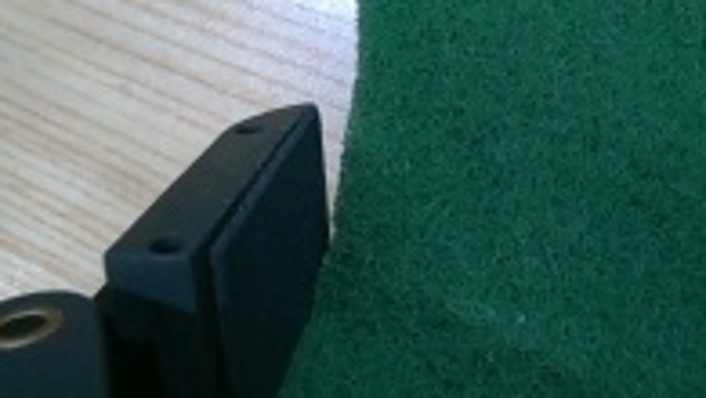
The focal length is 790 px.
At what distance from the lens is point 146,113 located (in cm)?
14.0

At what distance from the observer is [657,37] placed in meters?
0.083

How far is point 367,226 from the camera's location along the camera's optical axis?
0.090 meters

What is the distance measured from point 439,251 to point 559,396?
0.064 ft

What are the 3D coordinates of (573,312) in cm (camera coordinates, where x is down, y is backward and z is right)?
(1.2, -8.0, 2.3)

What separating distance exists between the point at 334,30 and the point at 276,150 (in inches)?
2.16

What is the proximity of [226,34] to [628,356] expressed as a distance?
9.2 centimetres

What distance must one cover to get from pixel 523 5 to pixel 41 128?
0.294 feet

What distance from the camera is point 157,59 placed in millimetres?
143

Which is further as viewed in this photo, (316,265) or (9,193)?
(9,193)

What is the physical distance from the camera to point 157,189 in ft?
0.446

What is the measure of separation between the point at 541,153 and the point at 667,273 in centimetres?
1.9

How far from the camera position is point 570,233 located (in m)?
0.082

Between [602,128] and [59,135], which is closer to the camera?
[602,128]

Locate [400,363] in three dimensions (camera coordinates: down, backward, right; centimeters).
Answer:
(1.7, -8.4, 0.5)

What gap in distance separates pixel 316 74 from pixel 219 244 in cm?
6.8

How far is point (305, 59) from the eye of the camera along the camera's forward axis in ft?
0.449

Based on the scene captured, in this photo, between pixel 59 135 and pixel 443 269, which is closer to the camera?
pixel 443 269

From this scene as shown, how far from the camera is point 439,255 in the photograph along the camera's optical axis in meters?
0.085

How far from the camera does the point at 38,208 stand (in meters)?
0.139

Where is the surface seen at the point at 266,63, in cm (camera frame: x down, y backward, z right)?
(-2.3, -13.8, -1.4)
